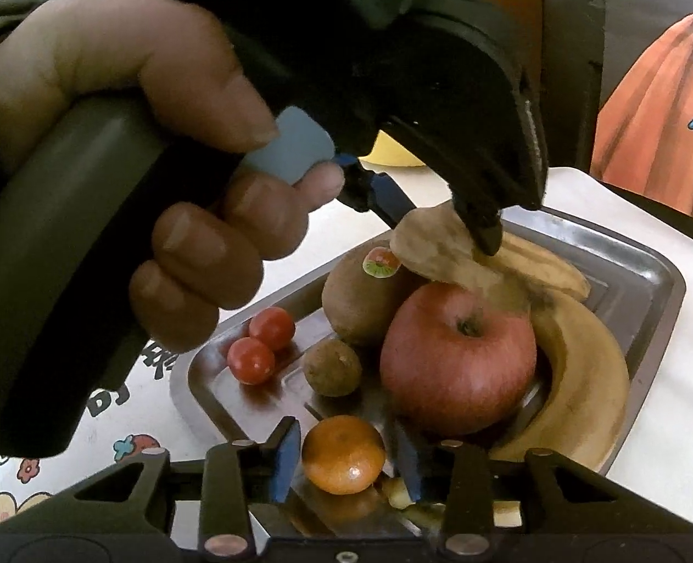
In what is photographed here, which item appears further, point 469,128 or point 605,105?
point 605,105

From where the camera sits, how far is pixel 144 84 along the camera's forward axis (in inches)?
2.53

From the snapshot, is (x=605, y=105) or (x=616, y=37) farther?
(x=605, y=105)

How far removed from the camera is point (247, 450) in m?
0.09

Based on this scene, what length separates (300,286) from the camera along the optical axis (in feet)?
0.84

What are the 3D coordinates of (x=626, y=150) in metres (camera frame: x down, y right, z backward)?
(-0.236, 0.466, -0.550)

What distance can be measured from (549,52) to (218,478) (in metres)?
0.73

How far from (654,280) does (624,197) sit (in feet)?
1.55

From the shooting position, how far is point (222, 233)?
8.7 cm

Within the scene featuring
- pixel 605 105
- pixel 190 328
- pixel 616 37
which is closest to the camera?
pixel 190 328

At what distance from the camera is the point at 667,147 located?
491 millimetres

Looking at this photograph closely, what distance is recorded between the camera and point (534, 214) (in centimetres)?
31.2

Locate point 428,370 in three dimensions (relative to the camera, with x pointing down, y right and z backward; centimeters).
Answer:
(3.4, 3.2, -15.4)

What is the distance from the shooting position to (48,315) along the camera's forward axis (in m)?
0.07

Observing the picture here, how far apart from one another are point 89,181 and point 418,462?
0.10m

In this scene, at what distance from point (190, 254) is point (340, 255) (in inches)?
8.00

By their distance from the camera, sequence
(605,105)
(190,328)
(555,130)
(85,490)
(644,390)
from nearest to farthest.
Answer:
1. (85,490)
2. (190,328)
3. (644,390)
4. (605,105)
5. (555,130)

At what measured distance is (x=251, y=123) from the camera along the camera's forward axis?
0.238ft

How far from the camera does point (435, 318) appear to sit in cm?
16.4

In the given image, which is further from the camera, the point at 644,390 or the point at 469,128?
the point at 644,390

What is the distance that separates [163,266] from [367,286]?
129 mm

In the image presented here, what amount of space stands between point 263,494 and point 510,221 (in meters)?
0.30

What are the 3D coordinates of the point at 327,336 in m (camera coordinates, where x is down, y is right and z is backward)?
(0.032, -0.011, -0.237)
